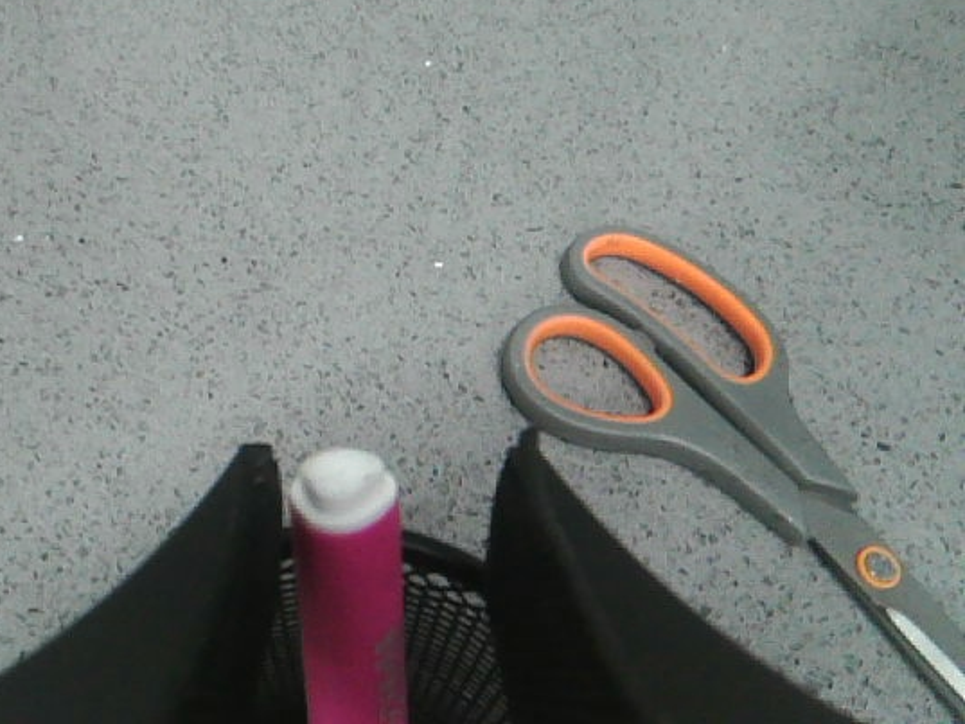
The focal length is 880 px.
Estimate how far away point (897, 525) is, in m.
0.247
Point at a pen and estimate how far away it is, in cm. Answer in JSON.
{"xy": [349, 599], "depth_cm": 12.4}
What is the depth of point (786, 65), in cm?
36.2
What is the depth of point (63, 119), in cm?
32.0
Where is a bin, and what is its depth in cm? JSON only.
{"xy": [444, 636], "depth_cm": 14.6}
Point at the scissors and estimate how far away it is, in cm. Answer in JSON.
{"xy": [678, 383], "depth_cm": 25.8}
